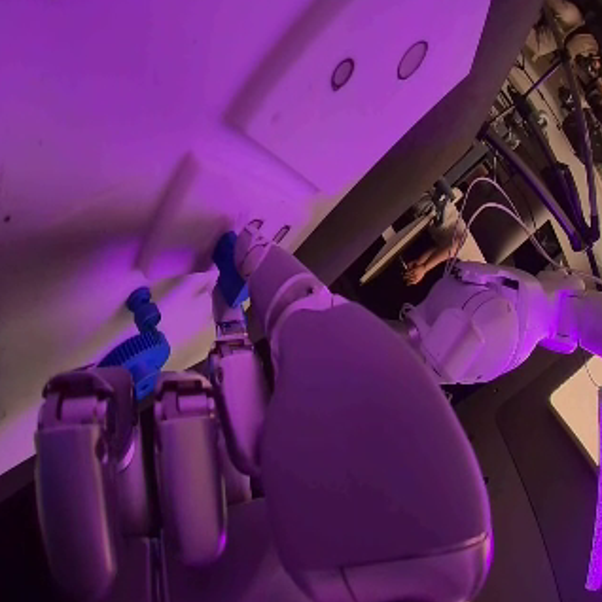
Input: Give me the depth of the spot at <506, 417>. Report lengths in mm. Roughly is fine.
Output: 2099
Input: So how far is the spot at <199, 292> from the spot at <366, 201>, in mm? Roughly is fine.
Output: 214
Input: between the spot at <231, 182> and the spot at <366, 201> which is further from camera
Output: spot at <366, 201>
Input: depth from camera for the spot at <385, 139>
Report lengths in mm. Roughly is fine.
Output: 175
